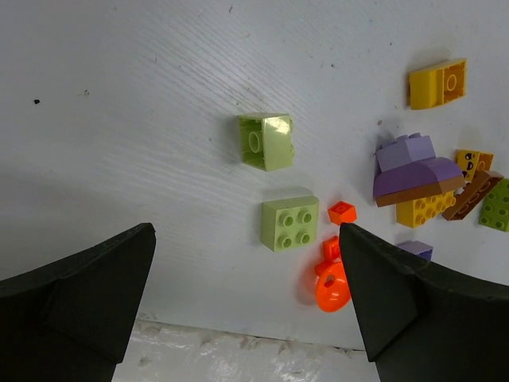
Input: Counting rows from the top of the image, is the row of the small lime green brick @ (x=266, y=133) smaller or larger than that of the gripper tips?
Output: The row number is smaller for the small lime green brick @ (x=266, y=133).
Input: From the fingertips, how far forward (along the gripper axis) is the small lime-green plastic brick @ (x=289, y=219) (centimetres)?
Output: I'd say 4.2 cm.
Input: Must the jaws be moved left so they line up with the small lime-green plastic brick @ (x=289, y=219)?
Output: no
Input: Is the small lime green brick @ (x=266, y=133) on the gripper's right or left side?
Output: Looks like right.
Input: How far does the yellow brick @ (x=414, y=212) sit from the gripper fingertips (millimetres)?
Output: About 210 mm from the yellow brick @ (x=414, y=212).
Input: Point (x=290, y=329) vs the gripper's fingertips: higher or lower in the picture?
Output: Point (x=290, y=329) is lower in the picture.
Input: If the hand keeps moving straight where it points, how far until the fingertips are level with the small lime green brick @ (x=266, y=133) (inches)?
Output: About 2.3 in, forward only.
